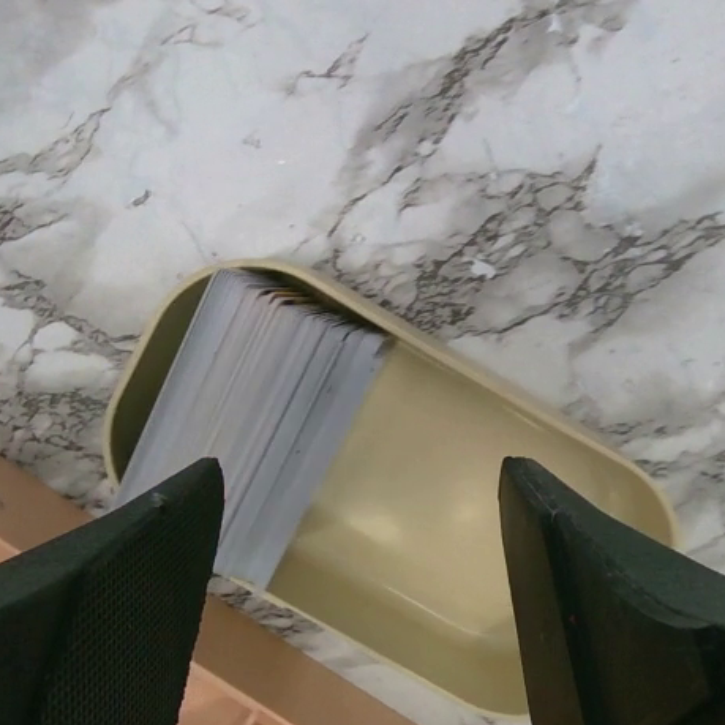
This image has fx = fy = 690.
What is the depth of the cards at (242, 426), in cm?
20.1
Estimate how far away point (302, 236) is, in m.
0.249
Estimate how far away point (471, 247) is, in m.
0.247
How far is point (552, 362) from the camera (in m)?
0.253
